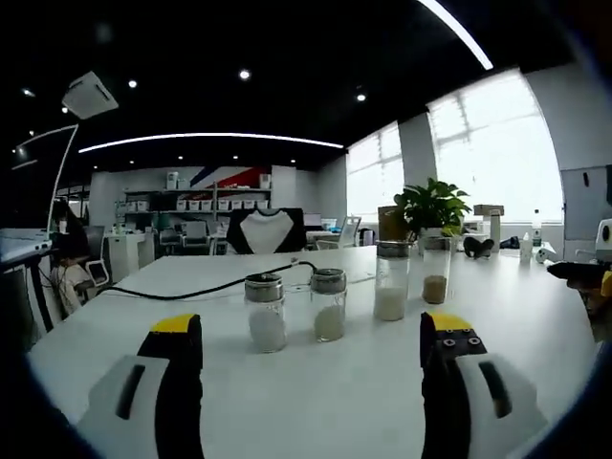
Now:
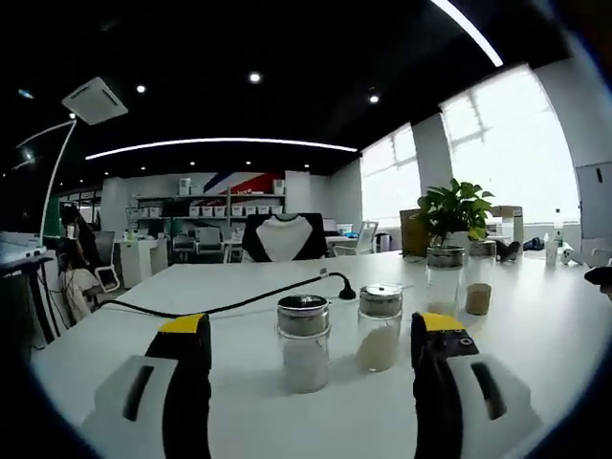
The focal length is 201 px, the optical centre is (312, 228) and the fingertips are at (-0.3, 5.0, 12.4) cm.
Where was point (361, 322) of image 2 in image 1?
[314, 299]
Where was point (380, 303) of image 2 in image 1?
[326, 283]
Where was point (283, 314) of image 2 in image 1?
[248, 285]
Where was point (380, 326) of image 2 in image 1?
[331, 304]
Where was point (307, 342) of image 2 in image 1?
[266, 310]
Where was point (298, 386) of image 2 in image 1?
[261, 348]
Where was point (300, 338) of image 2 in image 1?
[260, 304]
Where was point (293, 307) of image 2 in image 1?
[256, 281]
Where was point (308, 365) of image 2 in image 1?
[269, 330]
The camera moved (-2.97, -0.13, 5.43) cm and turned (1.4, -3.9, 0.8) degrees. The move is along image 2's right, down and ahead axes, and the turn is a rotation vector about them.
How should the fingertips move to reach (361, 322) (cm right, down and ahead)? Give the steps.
Same point in image 1: (314, 299)
Lens distortion: too large to triangulate
Depth ≈ 17.4 cm
Right of the camera ≈ 4.7 cm
Down from the camera ≈ 9.1 cm
Offset = (right, down, depth) - fingertips = (4.7, 9.1, 17.4) - (-0.3, 5.0, 12.4) = (5.0, 4.1, 5.0) cm
If I closed now, would that point be between the fingertips? no
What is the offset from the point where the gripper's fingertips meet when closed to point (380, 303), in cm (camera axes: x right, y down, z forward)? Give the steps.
Same point in image 1: (326, 283)
Lens distortion: too large to triangulate
Depth ≈ 16.7 cm
Right of the camera ≈ 6.2 cm
Down from the camera ≈ 6.9 cm
Offset = (right, down, depth) - fingertips = (6.2, 6.9, 16.7) - (-0.3, 5.0, 12.4) = (6.5, 1.9, 4.3) cm
If I closed now, would that point be between the fingertips? no
